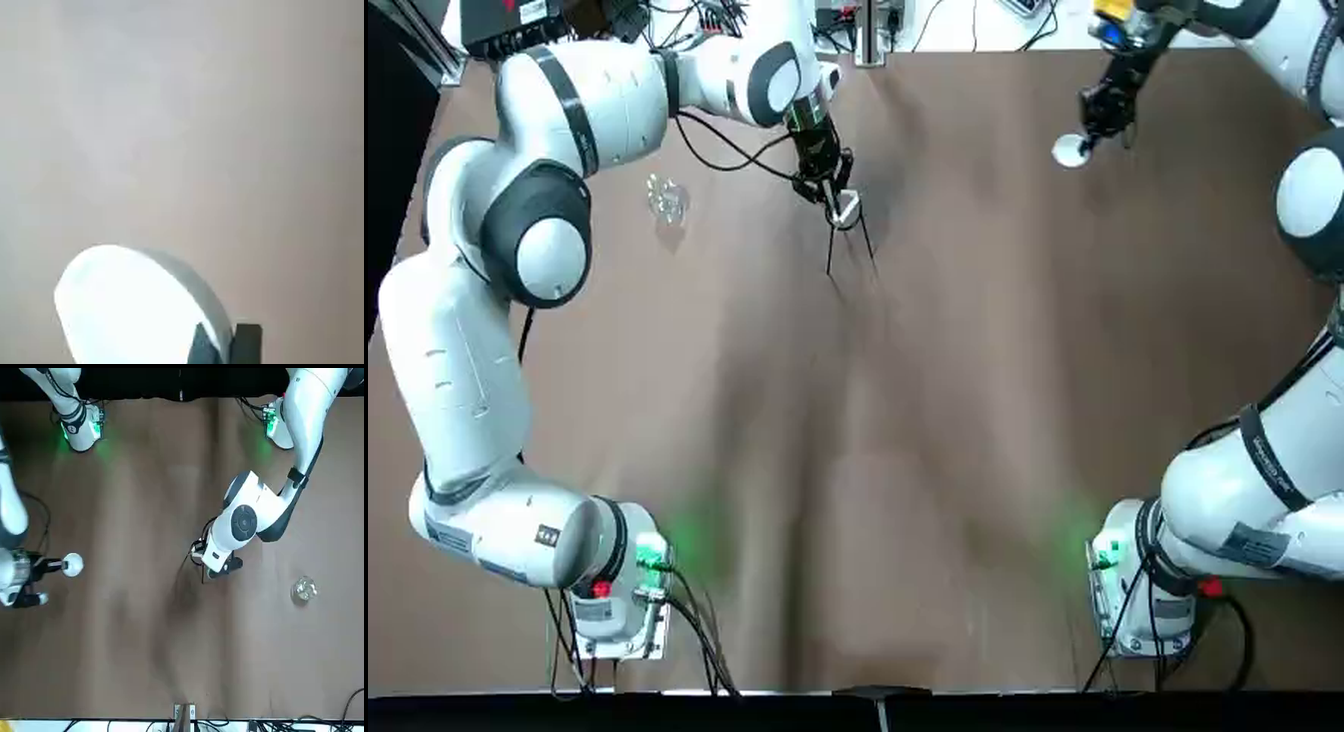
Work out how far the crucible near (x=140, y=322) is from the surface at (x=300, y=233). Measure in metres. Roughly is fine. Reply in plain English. The straight-line distance between the crucible near (x=140, y=322) and the surface at (x=300, y=233) is 0.18 m.
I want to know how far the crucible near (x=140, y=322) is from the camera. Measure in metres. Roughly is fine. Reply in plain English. The distance from the camera to the crucible near (x=140, y=322) is 0.19 m.
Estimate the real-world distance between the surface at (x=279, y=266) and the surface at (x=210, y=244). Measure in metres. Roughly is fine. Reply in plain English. The vector from the surface at (x=279, y=266) to the surface at (x=210, y=244) has a length of 0.05 m.
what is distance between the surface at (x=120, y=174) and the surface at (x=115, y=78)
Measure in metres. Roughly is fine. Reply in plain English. The surface at (x=120, y=174) and the surface at (x=115, y=78) sit about 0.07 m from each other.
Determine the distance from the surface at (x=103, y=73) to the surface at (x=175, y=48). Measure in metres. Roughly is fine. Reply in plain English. The distance of the surface at (x=103, y=73) from the surface at (x=175, y=48) is about 0.06 m.
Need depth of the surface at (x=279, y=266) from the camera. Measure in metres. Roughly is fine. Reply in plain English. From the viewpoint of this photo, the surface at (x=279, y=266) is 0.37 m away.
